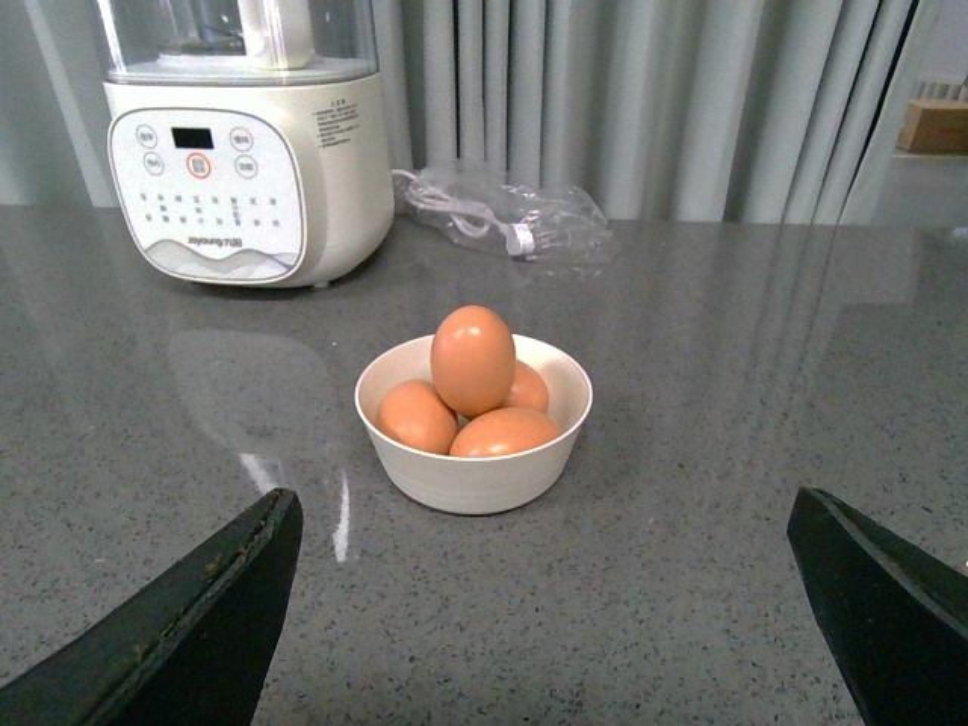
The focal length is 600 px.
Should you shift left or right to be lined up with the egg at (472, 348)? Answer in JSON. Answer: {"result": "left"}
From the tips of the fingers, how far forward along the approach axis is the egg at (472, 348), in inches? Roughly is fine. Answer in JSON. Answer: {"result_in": 7}
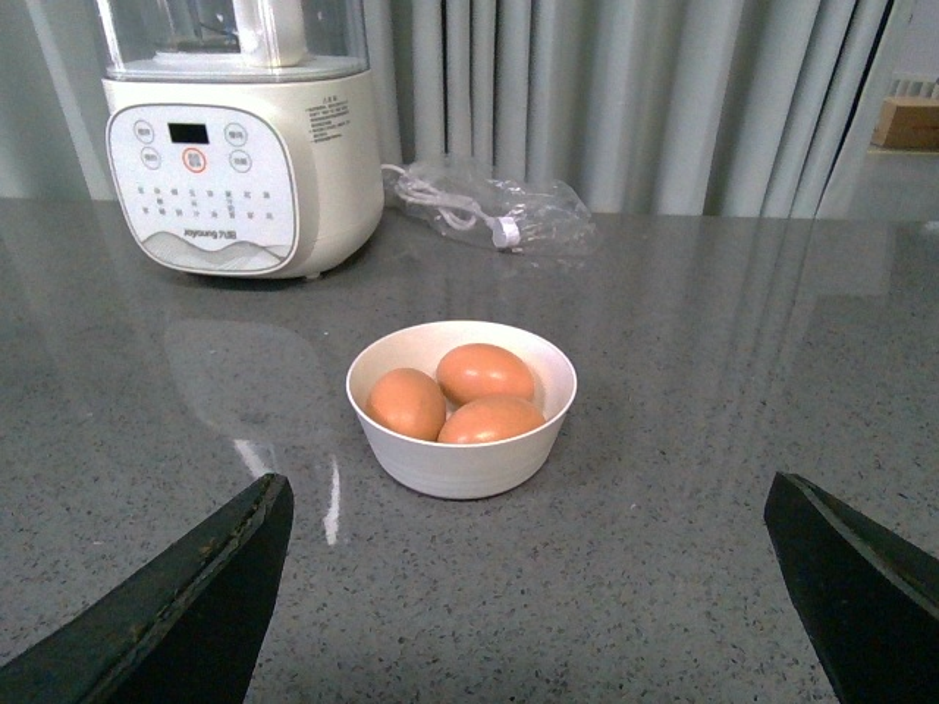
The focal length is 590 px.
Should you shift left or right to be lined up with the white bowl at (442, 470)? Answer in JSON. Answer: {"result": "left"}
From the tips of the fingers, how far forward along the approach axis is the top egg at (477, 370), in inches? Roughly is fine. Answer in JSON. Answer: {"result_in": 8}
